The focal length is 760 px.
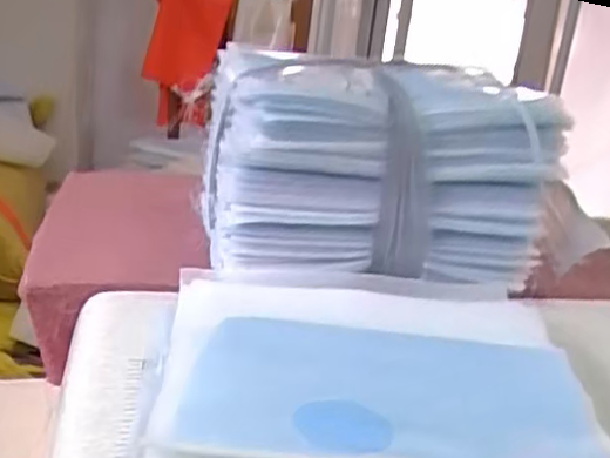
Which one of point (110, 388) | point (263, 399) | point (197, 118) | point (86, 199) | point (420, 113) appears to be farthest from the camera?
point (86, 199)

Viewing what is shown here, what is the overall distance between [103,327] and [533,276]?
0.316m

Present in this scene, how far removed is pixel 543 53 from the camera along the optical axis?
8.048ft

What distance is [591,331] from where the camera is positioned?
527mm

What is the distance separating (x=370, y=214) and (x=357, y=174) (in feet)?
0.100

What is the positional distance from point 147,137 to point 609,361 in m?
1.846

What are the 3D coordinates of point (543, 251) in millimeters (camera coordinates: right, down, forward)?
(179, 17, 575)

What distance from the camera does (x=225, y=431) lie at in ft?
1.193

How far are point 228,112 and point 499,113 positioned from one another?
19.2cm

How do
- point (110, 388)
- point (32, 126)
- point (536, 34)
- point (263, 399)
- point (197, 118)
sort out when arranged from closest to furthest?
point (263, 399) < point (110, 388) < point (197, 118) < point (32, 126) < point (536, 34)

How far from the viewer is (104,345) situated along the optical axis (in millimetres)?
481

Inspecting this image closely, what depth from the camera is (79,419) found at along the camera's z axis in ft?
1.345

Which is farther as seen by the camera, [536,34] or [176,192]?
[536,34]

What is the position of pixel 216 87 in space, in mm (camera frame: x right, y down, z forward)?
(-73, -116, 624)

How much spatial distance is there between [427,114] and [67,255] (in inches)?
15.59

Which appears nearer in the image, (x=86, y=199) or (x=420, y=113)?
(x=420, y=113)

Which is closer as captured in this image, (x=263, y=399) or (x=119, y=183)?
(x=263, y=399)

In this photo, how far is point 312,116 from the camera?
0.511 m

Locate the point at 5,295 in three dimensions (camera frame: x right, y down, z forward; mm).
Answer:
(-667, 148, 1673)

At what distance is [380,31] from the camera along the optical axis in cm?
176.8

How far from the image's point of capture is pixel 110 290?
1.798 feet

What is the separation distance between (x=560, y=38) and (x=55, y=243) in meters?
2.038

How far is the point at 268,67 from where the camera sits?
538mm
